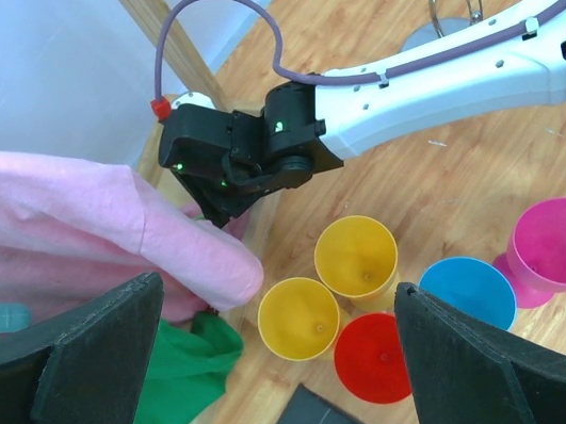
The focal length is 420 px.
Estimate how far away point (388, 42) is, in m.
0.673
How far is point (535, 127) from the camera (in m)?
0.565
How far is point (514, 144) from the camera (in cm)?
56.7
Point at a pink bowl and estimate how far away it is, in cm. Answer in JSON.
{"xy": [561, 240], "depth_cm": 42.6}
